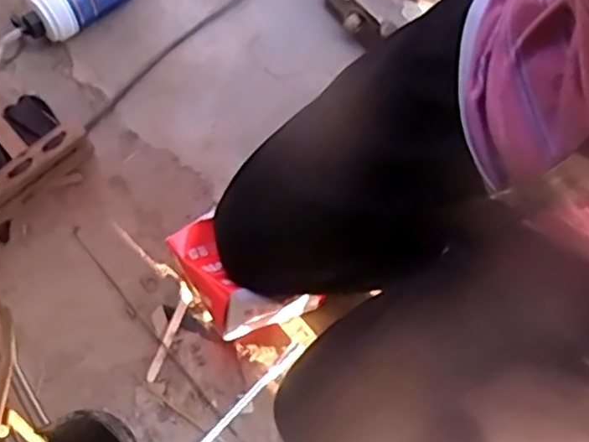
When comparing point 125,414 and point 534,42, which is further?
point 125,414

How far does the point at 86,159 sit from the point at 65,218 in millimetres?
75

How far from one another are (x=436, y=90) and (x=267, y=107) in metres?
0.314

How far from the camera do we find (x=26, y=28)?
76.3 centimetres

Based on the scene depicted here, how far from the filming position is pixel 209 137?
0.809 m

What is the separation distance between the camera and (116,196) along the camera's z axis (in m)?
0.757

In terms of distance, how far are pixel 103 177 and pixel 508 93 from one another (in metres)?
0.473

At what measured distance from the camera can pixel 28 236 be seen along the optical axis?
735 millimetres

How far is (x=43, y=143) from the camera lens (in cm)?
70.1

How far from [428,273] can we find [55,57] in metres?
0.548

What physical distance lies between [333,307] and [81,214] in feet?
1.058

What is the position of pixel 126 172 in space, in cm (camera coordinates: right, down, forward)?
(-20.6, -5.8, 76.9)

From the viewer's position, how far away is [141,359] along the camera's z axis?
0.707 metres

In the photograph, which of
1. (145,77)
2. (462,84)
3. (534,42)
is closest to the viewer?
(534,42)

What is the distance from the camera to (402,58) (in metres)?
0.578

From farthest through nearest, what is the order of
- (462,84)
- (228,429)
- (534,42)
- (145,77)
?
(145,77)
(228,429)
(462,84)
(534,42)

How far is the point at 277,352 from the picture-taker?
726 mm

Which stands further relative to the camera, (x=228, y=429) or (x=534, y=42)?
(x=228, y=429)

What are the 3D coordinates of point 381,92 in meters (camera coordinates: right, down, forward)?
(0.075, -0.113, 0.588)

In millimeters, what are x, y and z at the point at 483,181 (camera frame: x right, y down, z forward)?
(148, -30, 525)

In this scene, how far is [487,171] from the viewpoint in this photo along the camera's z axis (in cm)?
52.2

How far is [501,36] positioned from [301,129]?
0.205 m
